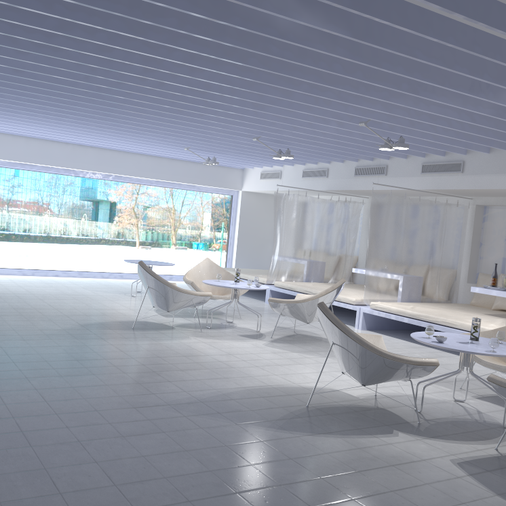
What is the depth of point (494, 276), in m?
7.499
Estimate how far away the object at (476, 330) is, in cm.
445.7
